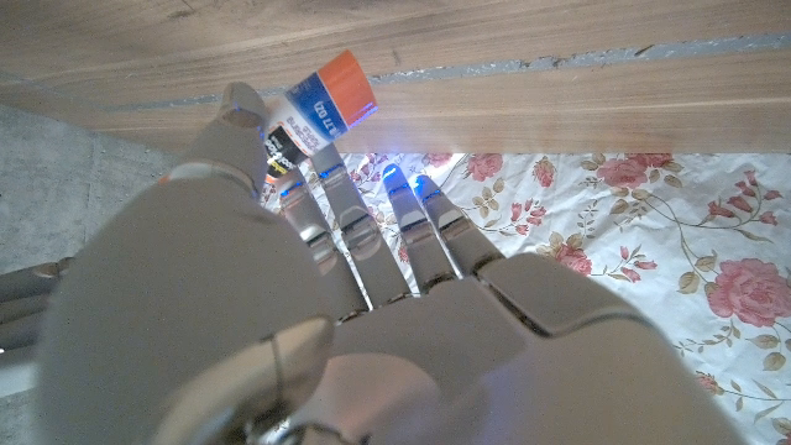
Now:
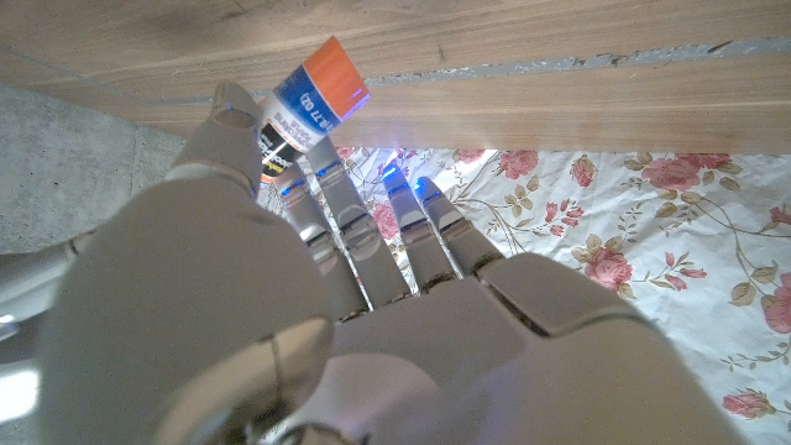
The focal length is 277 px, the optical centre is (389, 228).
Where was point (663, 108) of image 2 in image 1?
[606, 109]
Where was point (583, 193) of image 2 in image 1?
[545, 193]
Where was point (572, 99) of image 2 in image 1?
[525, 101]
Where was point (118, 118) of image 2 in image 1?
[72, 125]
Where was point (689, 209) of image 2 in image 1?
[639, 205]
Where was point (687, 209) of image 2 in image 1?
[638, 205]
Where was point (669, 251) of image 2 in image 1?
[623, 245]
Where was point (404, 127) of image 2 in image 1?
[372, 132]
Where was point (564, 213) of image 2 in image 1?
[528, 212]
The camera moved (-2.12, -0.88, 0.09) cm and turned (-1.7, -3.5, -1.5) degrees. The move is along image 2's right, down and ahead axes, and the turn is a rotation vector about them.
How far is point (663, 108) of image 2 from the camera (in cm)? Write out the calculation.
In image 1: (606, 109)
Lens distortion: small, but non-square pixels can throw off triangulation
Depth by eye: about 28.5 cm
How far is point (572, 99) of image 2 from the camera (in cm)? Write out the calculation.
In image 1: (525, 101)
Lens distortion: small, but non-square pixels can throw off triangulation
Depth by eye: about 29.4 cm
